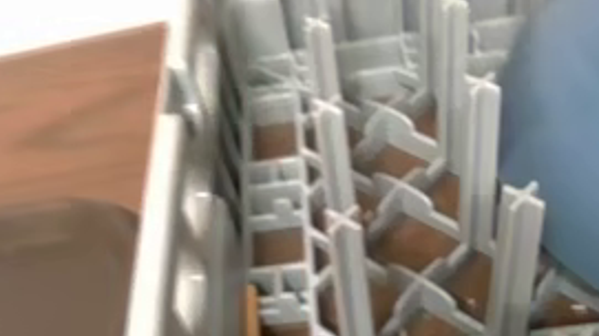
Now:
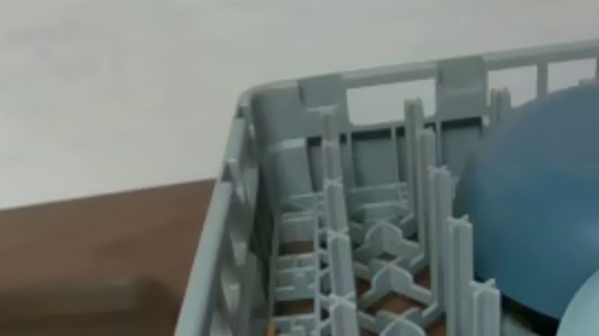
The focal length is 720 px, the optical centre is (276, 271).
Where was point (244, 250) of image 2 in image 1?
[206, 203]
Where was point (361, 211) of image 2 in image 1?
[356, 81]
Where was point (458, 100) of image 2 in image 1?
out of view
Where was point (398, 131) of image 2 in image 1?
out of view
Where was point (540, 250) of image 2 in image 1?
out of view
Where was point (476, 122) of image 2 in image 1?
out of view
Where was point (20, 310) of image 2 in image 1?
out of view
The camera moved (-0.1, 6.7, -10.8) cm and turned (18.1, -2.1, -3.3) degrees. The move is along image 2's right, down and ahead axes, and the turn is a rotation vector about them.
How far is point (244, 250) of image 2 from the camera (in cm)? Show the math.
In image 1: (206, 203)
Lens distortion: small
Without the rotation = (206, 203) rotated by (-18.1, 2.1, 3.3) degrees = (229, 430)
Parallax in y = 430 - 250 = 180 px
Pixels from centre = 430 - 271 = 159 px
Depth = (focal length × move down - pixels from centre × move ahead) / parallax = (720 × 6.7 - 159 × (-10.8)) / 180 = (4824 - (-1717.2)) / 180 = 6541.2 / 180 = 36.3 cm
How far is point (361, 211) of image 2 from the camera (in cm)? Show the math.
In image 1: (356, 81)
Lens distortion: small
Without the rotation = (356, 81) rotated by (-18.1, 2.1, 3.3) degrees = (384, 318)
Parallax in y = 318 - 211 = 107 px
Pixels from centre = 318 - 271 = 47 px
Depth = (focal length × move down - pixels from centre × move ahead) / parallax = (720 × 6.7 - 47 × (-10.8)) / 107 = (4824 - (-507.6)) / 107 = 5331.6 / 107 = 49.8 cm
